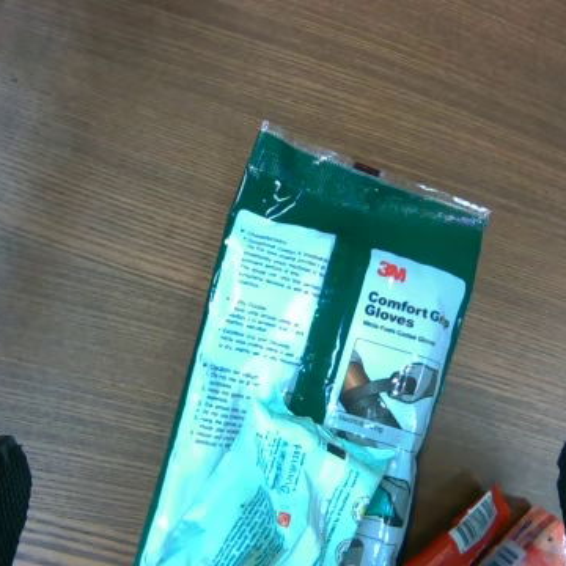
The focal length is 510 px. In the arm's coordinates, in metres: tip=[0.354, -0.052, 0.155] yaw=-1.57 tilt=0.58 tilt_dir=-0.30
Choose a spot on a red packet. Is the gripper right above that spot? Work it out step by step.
Red packet: pixel (474, 524)
Spot straight below the gripper: (233, 384)
Error right in the image ≈ 0.123 m
Error up in the image ≈ -0.072 m
Image right, in the arm's axes = (cos(yaw), sin(yaw)) = (cos(-1.57), sin(-1.57)) = (0.001, -1.000)
Image up, in the arm's axes = (-sin(yaw), cos(yaw)) = (1.000, 0.001)
Move = error right × image right + error up × image up = 0.123 × (0.001, -1.000) + (-0.072) × (1.000, 0.001) = (-0.072, -0.123) m
Target = tip + move = (0.354, -0.052) + (-0.072, -0.123) = (0.282, -0.175) m
Distance to move = √((-0.072)² + (-0.123)²) = 0.143 m
Lined up (within 0.02 m)? 0.143 ≥ 0.02, so no
